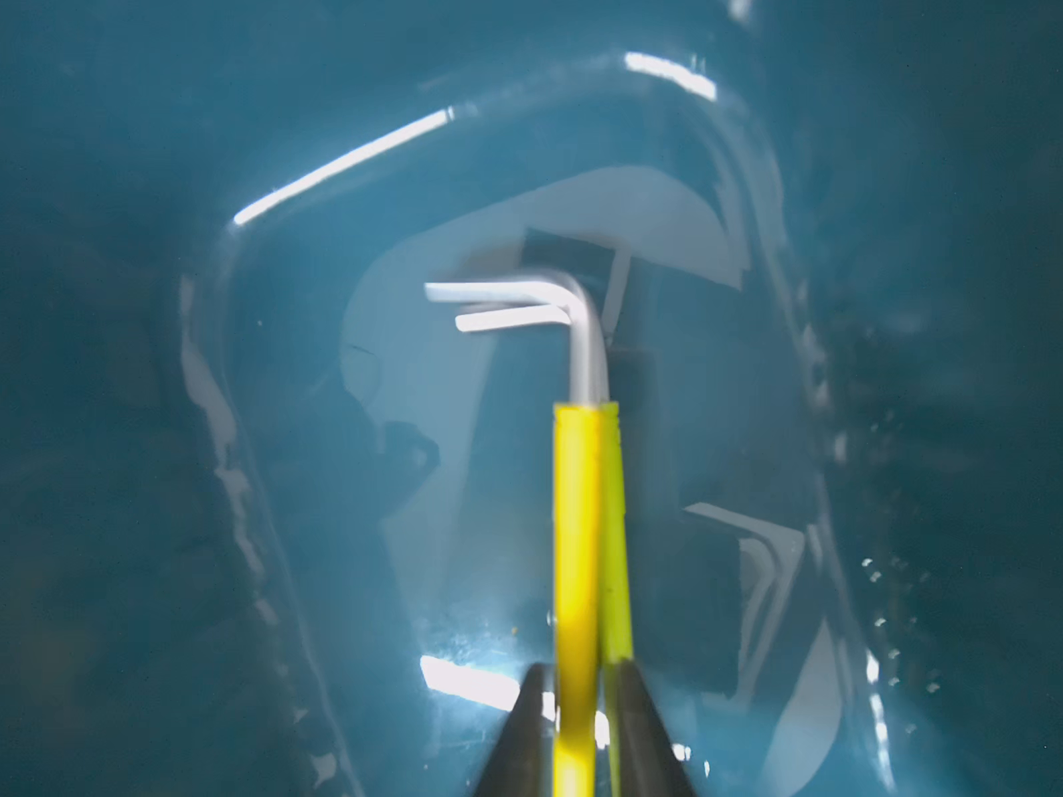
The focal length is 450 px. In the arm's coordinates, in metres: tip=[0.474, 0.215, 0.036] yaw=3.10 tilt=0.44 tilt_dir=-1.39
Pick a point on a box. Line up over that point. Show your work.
Box: at (165, 416)
Where the gripper would land: (585, 676)
Offset right in the picture: about -0.095 m
Offset up in the picture: about 0.050 m
Picture right, in the arm's axes = (cos(yaw), sin(yaw)) = (cos(3.10), sin(3.10)) = (-0.999, 0.042)
Picture up, in the arm's axes = (-sin(yaw), cos(yaw)) = (-0.042, -0.999)
Move = offset right * picture right + offset up * picture up = -0.095 * (-0.999, 0.042) + 0.050 * (-0.042, -0.999) = (0.093, -0.054) m
Goal = tip + move = (0.474, 0.215) + (0.093, -0.054) = (0.567, 0.161) m
Distance to move = sqrt(0.093^2 + (-0.054)^2) = 0.108 m
Lined up before moving (within 0.02 m)? 0.108 >= 0.02, so no
